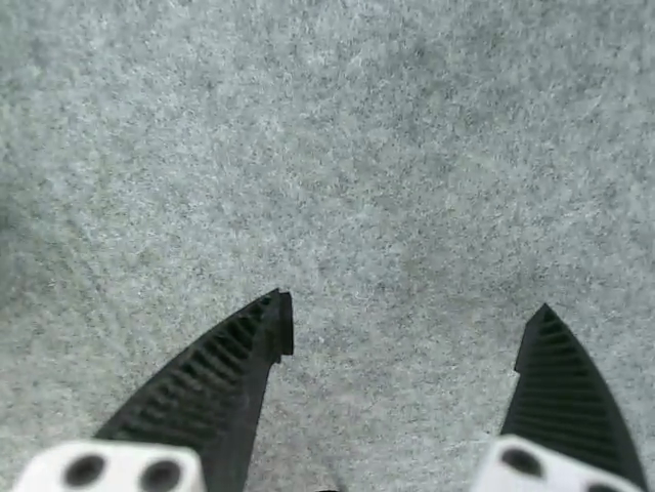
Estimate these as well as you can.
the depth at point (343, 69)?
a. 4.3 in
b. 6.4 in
b.
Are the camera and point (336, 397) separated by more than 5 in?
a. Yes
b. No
a.
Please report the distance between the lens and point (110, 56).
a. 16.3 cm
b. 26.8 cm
a.
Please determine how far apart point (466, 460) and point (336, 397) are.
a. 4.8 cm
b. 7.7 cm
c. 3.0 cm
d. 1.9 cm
b.
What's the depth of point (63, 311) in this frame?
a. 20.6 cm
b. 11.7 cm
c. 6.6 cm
a.
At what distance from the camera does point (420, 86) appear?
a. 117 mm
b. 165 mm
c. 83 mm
b.
